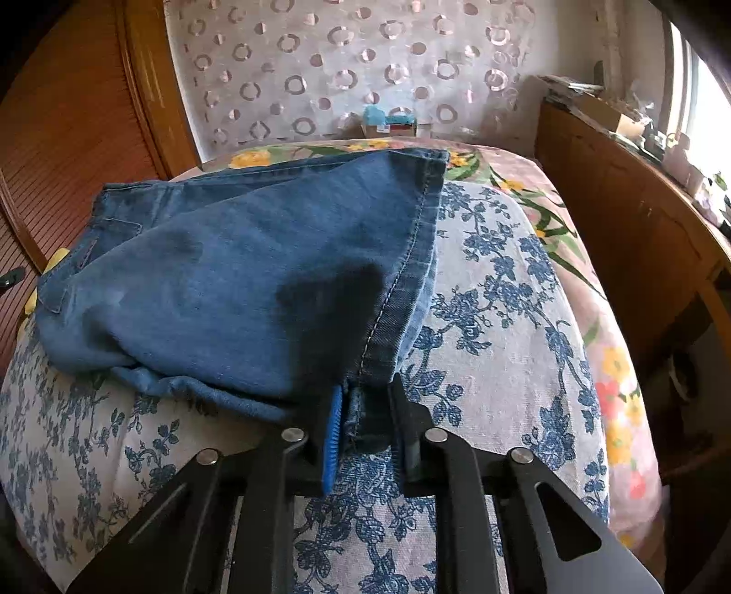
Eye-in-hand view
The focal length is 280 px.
camera-to-small box at pixel (x=398, y=129) distance (metres) = 1.370
the jeans at pixel (x=256, y=283) camera distance (metres) = 0.148
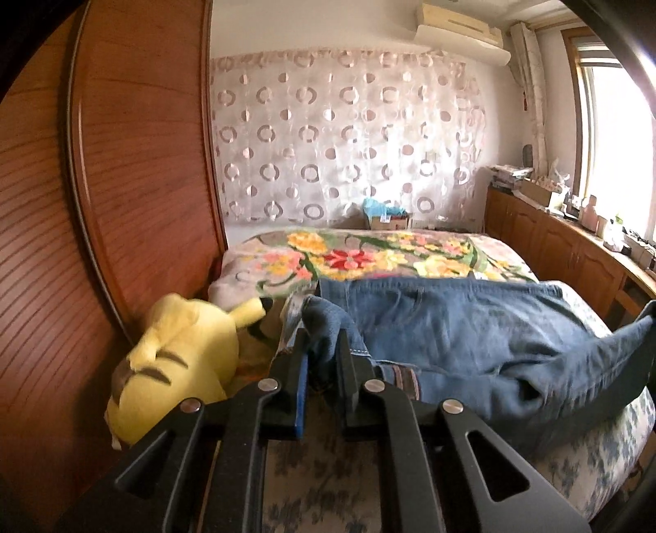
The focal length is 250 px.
camera-to-bed at pixel (x=369, y=253) distance (metres) = 1.149
the yellow plush toy at pixel (x=181, y=360) camera distance (metres) = 0.375
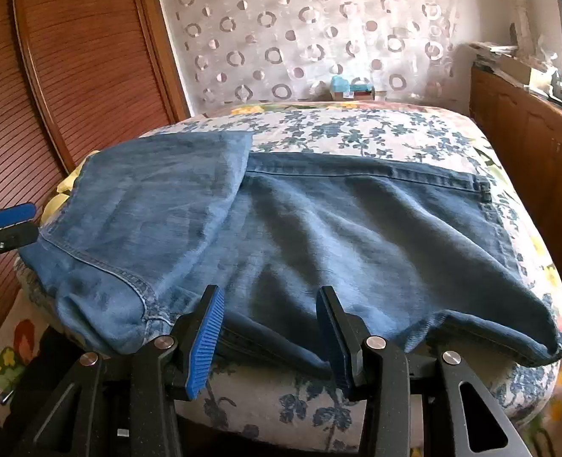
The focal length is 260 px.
camera-to-surface at (x=274, y=85) distance (metres) = 1.899
the folded leg at pixel (x=166, y=193) camera distance (metres) = 0.269
